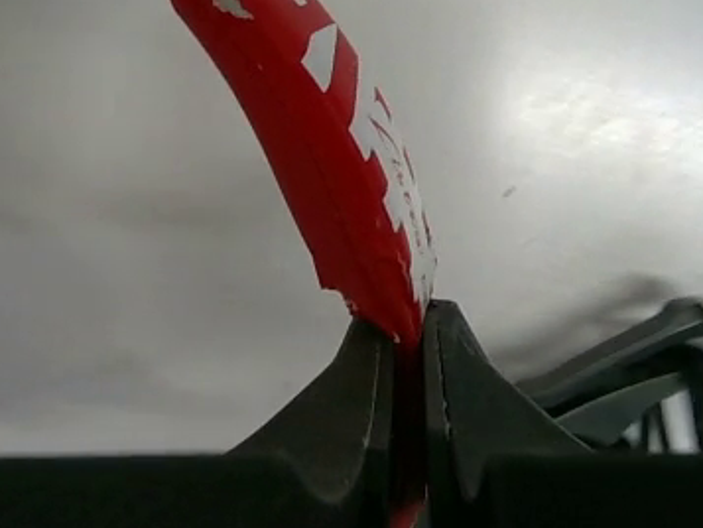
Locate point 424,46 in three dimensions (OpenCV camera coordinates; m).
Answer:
(0.027, -0.081, 0.283)

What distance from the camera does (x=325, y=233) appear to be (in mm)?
117

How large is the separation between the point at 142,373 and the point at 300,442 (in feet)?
0.846

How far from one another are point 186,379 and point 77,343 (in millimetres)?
46

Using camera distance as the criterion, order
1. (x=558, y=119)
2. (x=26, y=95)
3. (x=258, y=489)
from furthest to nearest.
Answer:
(x=26, y=95) → (x=558, y=119) → (x=258, y=489)

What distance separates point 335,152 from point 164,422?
0.243 meters

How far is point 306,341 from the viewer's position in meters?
0.314

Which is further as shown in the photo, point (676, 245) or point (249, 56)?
point (676, 245)

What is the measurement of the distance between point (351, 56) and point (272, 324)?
0.203m

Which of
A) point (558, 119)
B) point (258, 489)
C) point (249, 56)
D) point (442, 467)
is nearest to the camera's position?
point (258, 489)

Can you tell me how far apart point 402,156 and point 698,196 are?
0.645ft

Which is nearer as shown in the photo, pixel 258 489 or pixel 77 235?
pixel 258 489

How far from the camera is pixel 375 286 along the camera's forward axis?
0.385ft

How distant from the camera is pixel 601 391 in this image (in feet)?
0.867

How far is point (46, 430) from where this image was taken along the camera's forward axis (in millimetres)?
336

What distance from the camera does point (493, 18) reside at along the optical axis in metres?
0.278

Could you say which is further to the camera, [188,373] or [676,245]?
[188,373]

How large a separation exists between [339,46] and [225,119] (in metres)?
0.187

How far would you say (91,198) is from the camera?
31.2 centimetres

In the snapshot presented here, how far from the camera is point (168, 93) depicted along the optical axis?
0.299 meters

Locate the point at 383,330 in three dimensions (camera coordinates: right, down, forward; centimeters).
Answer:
(0.5, 1.0, 11.9)

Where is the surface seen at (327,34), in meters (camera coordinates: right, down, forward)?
(-0.004, -0.035, 0.117)

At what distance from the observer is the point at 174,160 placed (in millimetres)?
305
